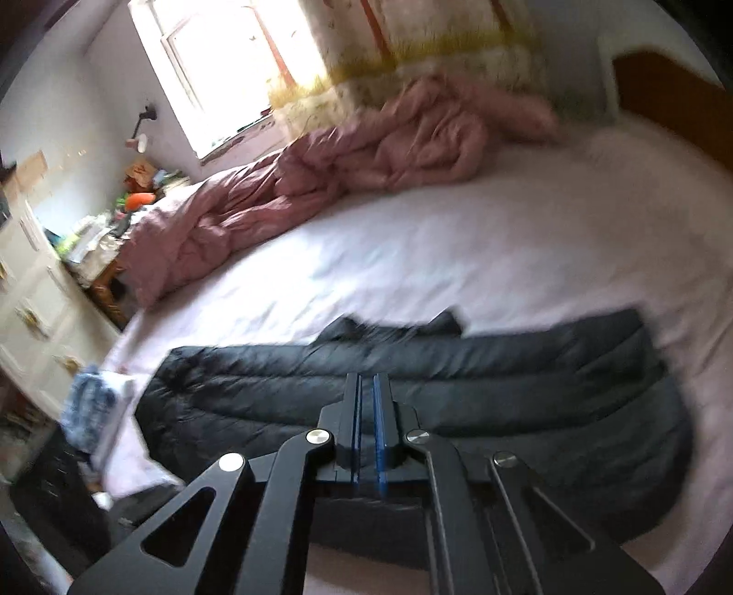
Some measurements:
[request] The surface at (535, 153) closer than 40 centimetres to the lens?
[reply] No.
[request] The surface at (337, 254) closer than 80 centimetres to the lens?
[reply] Yes.
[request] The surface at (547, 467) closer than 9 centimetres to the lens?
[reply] No.
